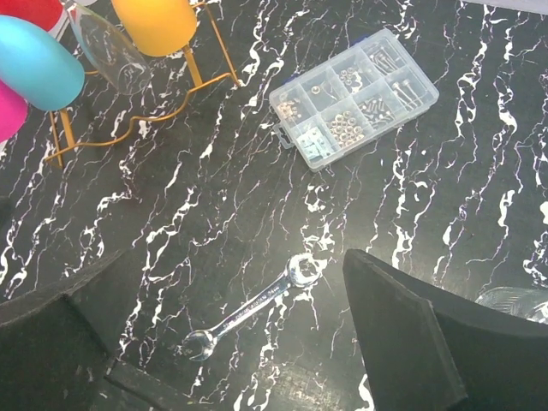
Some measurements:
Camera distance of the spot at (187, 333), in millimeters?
527 millimeters.
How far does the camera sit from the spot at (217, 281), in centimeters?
54.0 centimeters.
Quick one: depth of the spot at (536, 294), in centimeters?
45.9 centimeters.
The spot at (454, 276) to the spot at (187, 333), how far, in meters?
0.374 meters.
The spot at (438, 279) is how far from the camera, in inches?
19.9 inches.
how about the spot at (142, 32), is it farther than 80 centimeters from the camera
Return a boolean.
False
